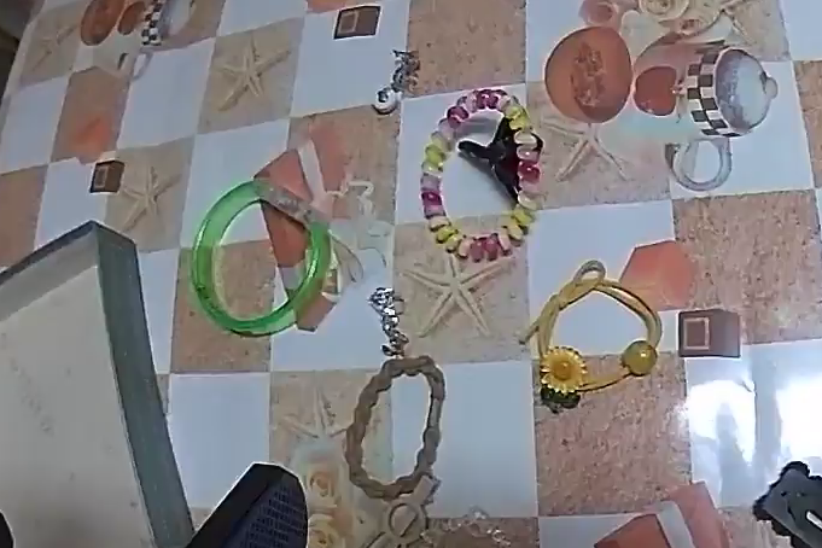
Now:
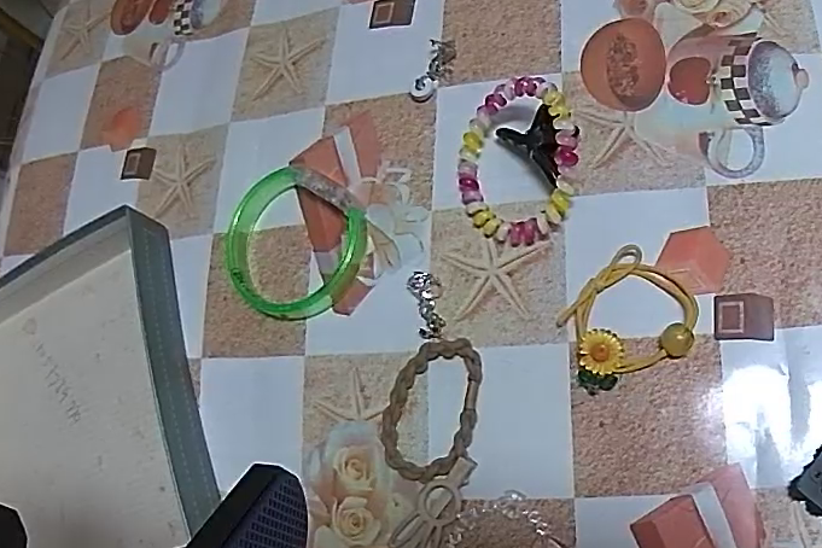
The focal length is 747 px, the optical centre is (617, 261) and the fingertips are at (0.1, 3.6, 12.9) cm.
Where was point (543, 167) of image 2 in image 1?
[505, 182]
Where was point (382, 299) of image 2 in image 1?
[345, 315]
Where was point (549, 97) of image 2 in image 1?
[510, 110]
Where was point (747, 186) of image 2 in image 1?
[714, 199]
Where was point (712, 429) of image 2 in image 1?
[676, 447]
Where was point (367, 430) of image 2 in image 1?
[331, 447]
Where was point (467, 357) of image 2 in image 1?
[430, 375]
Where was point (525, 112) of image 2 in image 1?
[487, 125]
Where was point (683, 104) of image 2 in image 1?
[649, 115]
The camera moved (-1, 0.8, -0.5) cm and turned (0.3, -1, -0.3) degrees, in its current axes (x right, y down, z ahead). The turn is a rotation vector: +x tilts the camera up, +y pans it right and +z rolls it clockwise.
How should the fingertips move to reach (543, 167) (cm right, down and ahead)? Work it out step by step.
In image 1: (505, 182)
Lens distortion: small
Corrected for the turn = (505, 182) rotated by (-0.3, 1, 0.3) degrees = (519, 186)
Parallax in x = 519 - 543 = -24 px
Pixels from centre = 519 - 617 = -98 px
Depth = (focal length * move right - pixels from centre * move ahead) / parallax = (747 * (-1) - (-98) * (-0.5)) / (-24) = (-747 - 49) / (-24) = -796 / (-24) = 33.2 cm
Right of the camera = (x - centre x) * depth / focal length = (543 - 617) * 33.2 / 747 = -3.3 cm
Down from the camera = (y - centre y) * depth / focal length = (167 - 261) * 33.2 / 747 = -4.2 cm
Offset = (right, down, depth) - fingertips = (-3.3, -4.2, 33.2) - (0.1, 3.6, 12.9) = (-3.4, -7.8, 20.3) cm
Would closing now pinch that exact spot? no
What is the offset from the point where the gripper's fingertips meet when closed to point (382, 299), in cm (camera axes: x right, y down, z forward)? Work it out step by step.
In image 1: (345, 315)
Lens distortion: too large to triangulate
Estimated depth ≈ 33.1 cm
Right of the camera ≈ -10.8 cm
Down from the camera ≈ 1.8 cm
Offset = (right, down, depth) - fingertips = (-10.8, 1.8, 33.1) - (0.1, 3.6, 12.9) = (-10.9, -1.8, 20.2) cm
Would closing now pinch that exact spot? no
